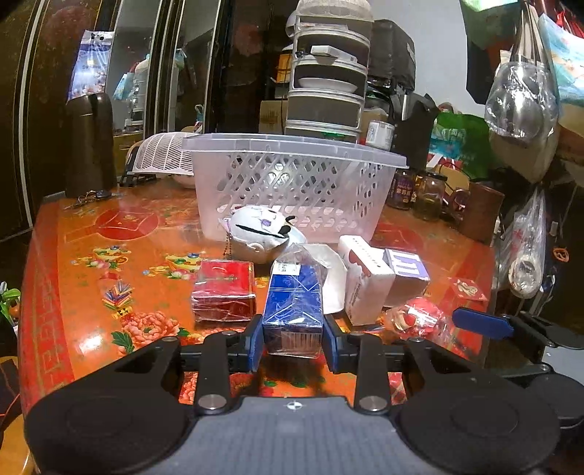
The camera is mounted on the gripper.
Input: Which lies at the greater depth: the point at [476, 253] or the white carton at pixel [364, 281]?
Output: the point at [476, 253]
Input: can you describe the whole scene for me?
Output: a black gripper is reaching over a shiny orange-red table with a few small boxes and other items grouped in the middle. a large pale basket sits behind them, with dark chairs and stacked containers further back. plastic bags are hanging on the right side.
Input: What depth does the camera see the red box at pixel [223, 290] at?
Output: 20 cm
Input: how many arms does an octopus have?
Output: an octopus has eight arms.
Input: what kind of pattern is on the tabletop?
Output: a floral print
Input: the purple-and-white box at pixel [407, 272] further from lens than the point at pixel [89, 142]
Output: no
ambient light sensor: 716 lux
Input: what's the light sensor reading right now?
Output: the light sensor is reading 716 lux.
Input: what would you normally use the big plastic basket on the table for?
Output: holding or storing things
